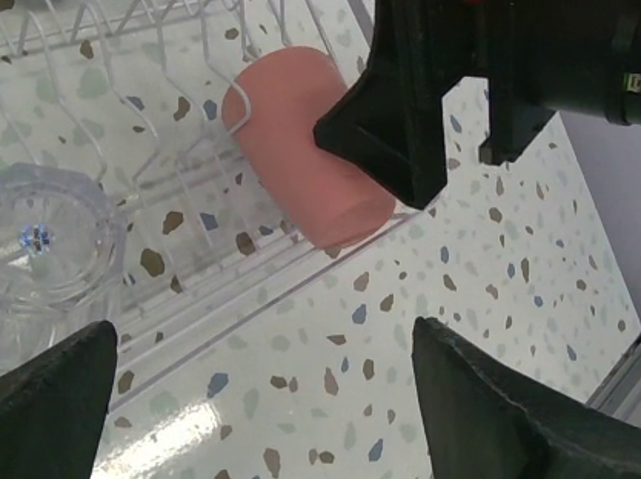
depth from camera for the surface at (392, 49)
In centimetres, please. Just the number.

22.4

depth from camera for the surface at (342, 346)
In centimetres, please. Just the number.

45.6

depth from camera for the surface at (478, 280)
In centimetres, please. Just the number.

57.5

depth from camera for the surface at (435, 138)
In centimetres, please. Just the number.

24.8

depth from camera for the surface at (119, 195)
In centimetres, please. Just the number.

36.7

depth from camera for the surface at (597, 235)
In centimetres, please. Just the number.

73.5

